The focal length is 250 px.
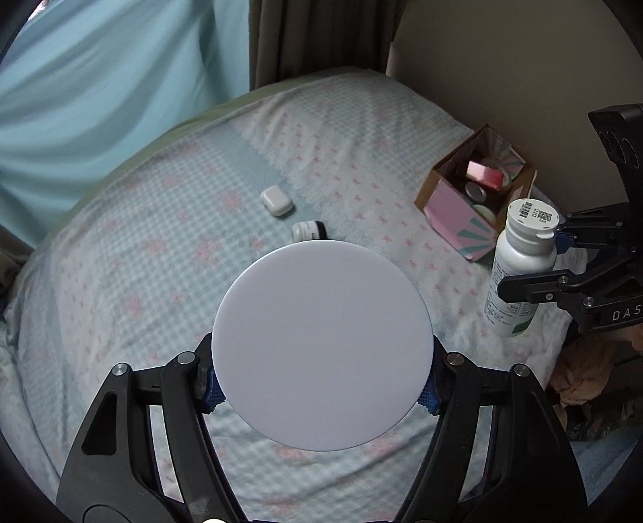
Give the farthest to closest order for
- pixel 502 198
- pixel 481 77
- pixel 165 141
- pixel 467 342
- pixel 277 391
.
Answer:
pixel 481 77 > pixel 165 141 > pixel 502 198 > pixel 467 342 > pixel 277 391

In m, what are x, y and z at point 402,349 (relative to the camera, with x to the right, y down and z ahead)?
(0.023, 0.029, 0.065)

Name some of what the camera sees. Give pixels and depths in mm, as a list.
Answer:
- small jar (308, 231): 361 mm
- white earbud case (276, 202): 422 mm
- open cardboard box (454, 209): 374 mm

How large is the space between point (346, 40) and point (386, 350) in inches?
41.88

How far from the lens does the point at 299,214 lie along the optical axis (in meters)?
0.433

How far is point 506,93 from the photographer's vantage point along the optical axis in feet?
1.786

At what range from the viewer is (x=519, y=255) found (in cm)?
11.9

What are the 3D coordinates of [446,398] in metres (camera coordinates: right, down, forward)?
(0.039, 0.048, 0.060)

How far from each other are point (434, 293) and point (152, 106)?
97.3 cm

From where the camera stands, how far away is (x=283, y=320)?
67 millimetres

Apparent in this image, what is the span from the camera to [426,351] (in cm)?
6.5

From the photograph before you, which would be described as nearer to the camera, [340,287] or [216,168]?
[340,287]

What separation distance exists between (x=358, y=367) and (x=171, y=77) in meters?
0.947

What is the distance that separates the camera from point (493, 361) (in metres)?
0.310

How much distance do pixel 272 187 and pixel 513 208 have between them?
15.21 inches

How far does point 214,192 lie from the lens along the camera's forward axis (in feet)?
1.453

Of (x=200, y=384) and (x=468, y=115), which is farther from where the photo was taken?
(x=468, y=115)

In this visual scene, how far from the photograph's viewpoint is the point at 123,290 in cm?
33.7
